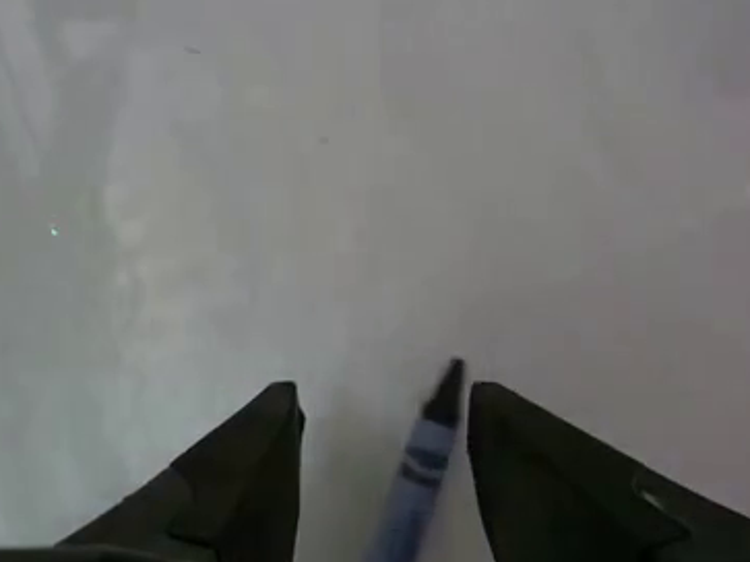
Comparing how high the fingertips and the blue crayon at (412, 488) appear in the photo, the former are higher.
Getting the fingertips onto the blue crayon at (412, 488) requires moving 0.3 inches right, 1.0 inches down and 0.6 inches forward.
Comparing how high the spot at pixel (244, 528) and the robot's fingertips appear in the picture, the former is lower.
